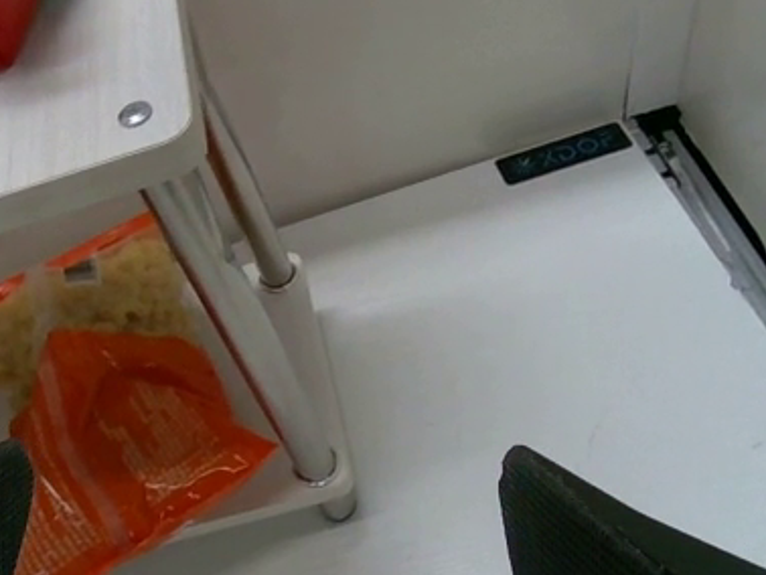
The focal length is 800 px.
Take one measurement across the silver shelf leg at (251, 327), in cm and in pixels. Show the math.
True size ≈ 2.2 cm
Opposite edges: (224, 341), (268, 319)
Size in the image = √((268 − 224)² + (341 − 319)²) = 49 px
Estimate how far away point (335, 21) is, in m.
0.570
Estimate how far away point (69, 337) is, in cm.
50.2
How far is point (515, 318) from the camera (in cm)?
60.4
